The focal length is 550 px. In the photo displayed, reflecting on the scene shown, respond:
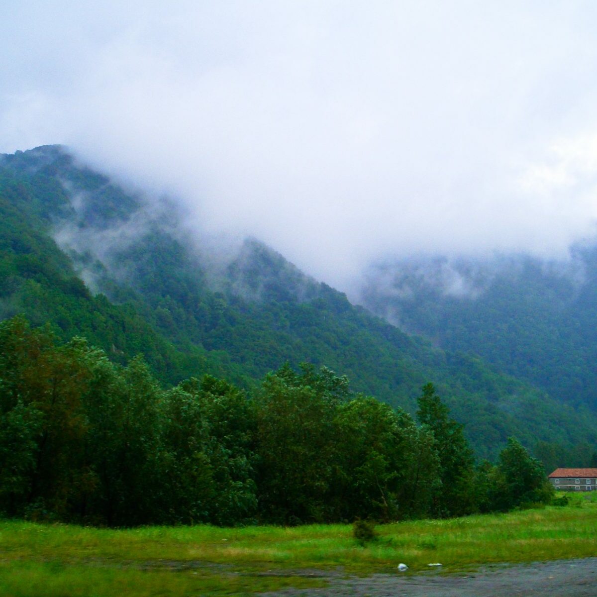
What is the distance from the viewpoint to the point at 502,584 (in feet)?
43.4

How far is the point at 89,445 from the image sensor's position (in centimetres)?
3797

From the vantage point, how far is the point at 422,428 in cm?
6525

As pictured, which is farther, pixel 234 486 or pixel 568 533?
pixel 234 486

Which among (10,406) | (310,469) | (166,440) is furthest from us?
(310,469)

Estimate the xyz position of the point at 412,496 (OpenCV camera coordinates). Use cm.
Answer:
(1237, 2152, 6028)

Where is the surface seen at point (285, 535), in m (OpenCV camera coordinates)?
(-0.67, 12.01, 28.06)

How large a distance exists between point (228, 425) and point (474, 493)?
35.1 meters

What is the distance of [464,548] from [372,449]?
115ft

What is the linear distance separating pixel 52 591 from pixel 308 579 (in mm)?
6130

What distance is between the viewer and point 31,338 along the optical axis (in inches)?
1417

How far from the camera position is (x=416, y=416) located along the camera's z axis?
76.9 m

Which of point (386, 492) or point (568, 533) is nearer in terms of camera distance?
point (568, 533)

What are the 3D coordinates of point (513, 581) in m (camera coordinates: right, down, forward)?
(5.31, 6.99, 13.68)

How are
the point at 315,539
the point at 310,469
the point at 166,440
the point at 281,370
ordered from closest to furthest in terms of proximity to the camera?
the point at 315,539 < the point at 166,440 < the point at 310,469 < the point at 281,370

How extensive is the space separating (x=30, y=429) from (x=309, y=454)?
26099mm

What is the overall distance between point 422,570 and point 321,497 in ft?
119

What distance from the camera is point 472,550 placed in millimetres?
19609

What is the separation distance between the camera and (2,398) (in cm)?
3331

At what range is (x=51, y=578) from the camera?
11.6 m

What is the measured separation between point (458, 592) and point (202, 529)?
2173 cm

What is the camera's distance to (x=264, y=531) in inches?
1245

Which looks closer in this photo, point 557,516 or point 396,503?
point 557,516
